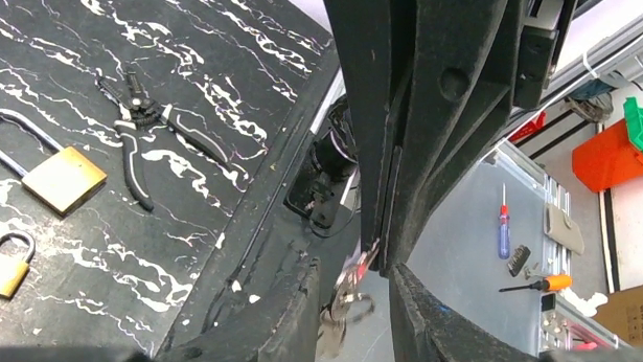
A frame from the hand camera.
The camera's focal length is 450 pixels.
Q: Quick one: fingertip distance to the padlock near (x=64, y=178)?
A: Roughly 39.9 cm.
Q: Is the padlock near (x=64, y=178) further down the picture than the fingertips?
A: No.
